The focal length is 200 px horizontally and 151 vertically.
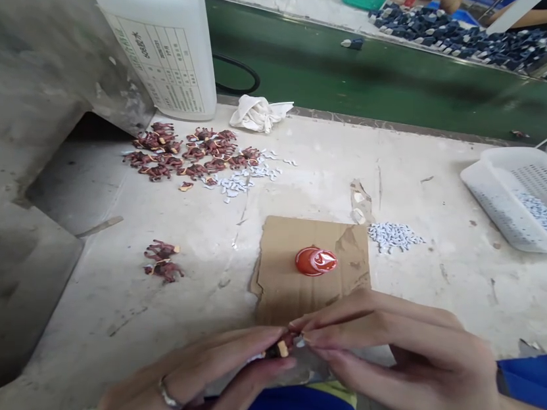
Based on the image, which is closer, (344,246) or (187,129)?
(344,246)

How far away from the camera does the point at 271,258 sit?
0.220 meters

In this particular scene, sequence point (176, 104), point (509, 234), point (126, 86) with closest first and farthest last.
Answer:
1. point (126, 86)
2. point (176, 104)
3. point (509, 234)

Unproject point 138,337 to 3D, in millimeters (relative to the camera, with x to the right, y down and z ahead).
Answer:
(-111, 145, 179)

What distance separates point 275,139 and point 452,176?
30.6cm

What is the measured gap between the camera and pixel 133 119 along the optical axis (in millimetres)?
230

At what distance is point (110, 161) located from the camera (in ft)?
0.773

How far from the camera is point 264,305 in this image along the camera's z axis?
0.656 feet

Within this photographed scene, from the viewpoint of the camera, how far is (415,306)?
129 millimetres

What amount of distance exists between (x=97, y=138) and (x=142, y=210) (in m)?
0.128

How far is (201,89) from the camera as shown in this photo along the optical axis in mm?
223

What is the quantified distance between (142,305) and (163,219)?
102 millimetres

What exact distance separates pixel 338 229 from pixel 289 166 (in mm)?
126

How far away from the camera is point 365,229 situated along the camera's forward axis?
0.251 meters

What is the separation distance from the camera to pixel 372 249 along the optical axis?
24.5cm

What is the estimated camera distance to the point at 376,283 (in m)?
0.230

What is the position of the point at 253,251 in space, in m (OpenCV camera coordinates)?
(-0.021, 0.065, 0.221)

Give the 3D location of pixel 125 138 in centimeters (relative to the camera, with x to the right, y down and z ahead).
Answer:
(-17.4, -10.4, 24.7)

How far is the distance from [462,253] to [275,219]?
0.261 m

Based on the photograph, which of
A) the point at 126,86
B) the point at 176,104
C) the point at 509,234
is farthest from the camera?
the point at 509,234

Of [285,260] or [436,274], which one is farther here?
[436,274]

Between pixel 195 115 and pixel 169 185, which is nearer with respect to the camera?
pixel 169 185

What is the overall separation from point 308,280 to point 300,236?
60 millimetres
